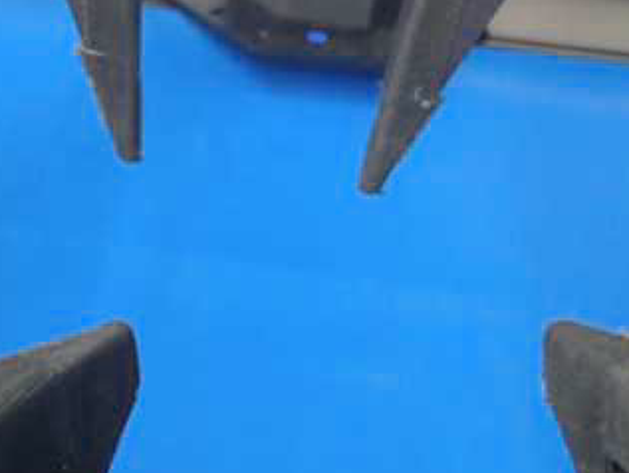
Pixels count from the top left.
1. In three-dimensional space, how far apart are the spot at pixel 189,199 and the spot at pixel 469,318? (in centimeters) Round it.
15 cm
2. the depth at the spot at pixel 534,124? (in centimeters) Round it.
It's roughly 73 cm from the lens.
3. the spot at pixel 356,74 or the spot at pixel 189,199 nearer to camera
The spot at pixel 189,199, I think.
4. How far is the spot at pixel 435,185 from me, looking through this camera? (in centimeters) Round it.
The depth is 68 cm.
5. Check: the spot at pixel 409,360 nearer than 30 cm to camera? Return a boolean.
false
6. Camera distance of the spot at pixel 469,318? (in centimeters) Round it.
The depth is 60 cm.
